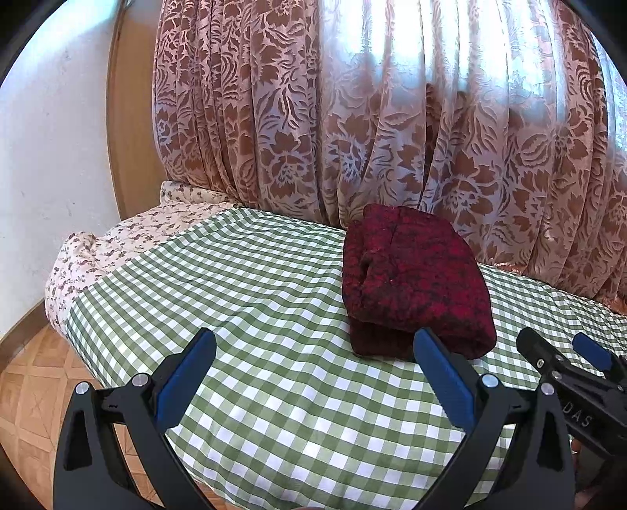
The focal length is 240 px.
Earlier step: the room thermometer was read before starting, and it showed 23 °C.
Question: How far from the floral quilt at (118, 243) is the point at (336, 131)? Use inches. Just the number.
Answer: 24.7

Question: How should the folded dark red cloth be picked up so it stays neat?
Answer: Support it from underneath or grip all its layers together so it doesn't unfold.

Question: What's the z-distance of the point at (208, 444) from the camera? Use inches. Just the number.
Answer: 6.5

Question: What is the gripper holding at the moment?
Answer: It isn't holding anything; its jaws are open and empty.

Question: Does the floral quilt at (118, 243) lie farther from the camera than the single dark red patterned garment at (412, 283)? True or false?
Answer: true

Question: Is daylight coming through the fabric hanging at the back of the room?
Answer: Yes, light is shining through the upper part of it.

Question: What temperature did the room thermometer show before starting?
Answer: 23 °C

